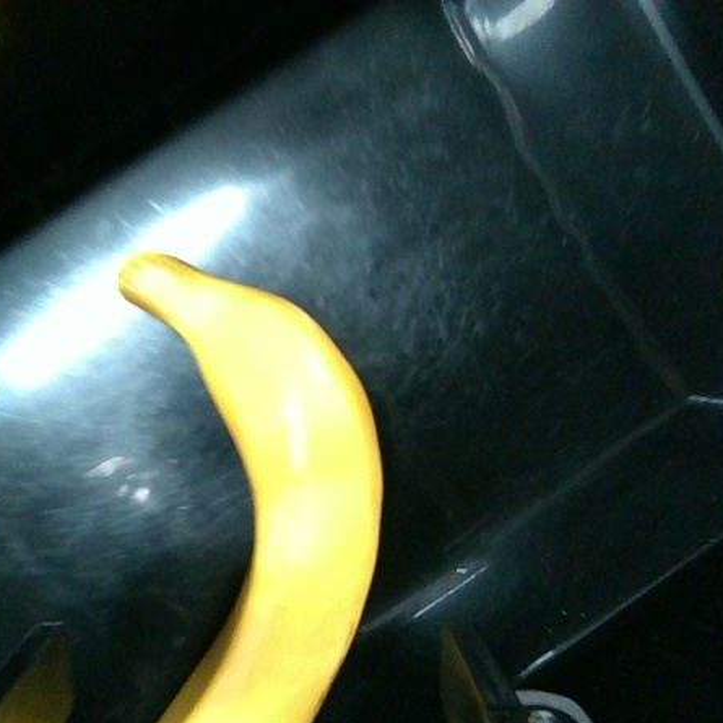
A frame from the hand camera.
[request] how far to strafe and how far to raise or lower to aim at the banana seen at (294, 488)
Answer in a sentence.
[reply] Depth aside, aligning with the banana seen at (294, 488) needs a move of 0.009 meters to the right and 0.040 meters up.
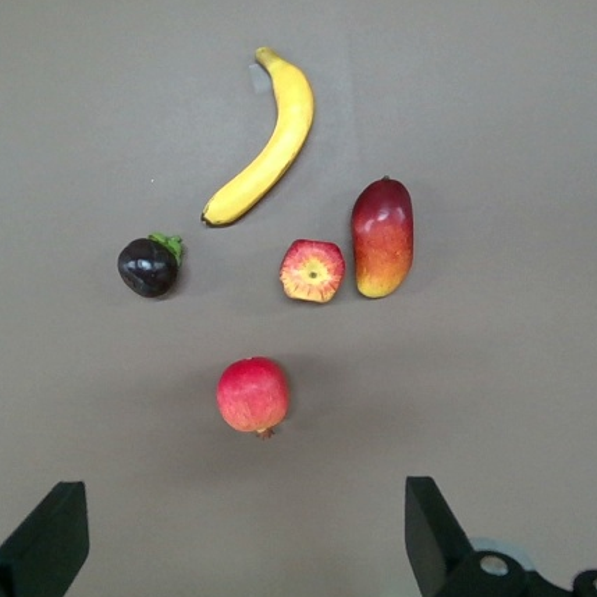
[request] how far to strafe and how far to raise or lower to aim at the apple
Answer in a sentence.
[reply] Depth aside, aligning with the apple needs a move of 0.038 meters to the right and 0.045 meters up.
